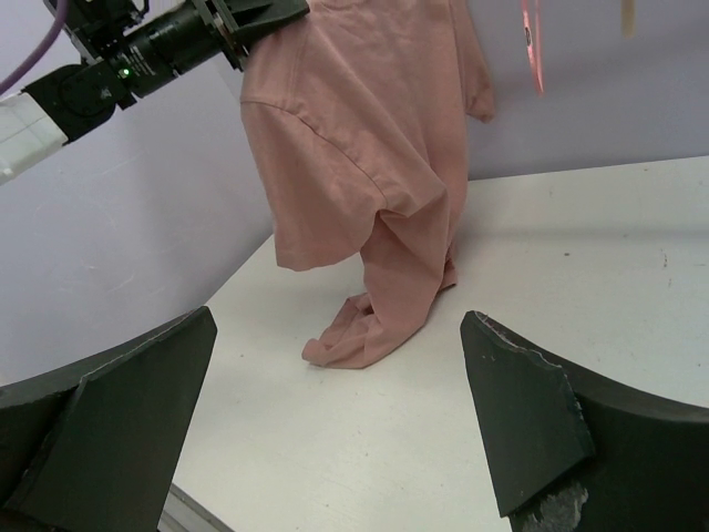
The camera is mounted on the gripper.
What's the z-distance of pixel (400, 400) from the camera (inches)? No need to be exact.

21 in

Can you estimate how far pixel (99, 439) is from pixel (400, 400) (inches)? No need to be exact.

18 in

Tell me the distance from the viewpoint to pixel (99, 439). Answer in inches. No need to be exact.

3 in

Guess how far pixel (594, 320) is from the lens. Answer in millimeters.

484 mm

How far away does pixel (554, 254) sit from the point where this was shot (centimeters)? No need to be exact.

59 cm

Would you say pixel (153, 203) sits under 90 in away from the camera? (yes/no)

Yes

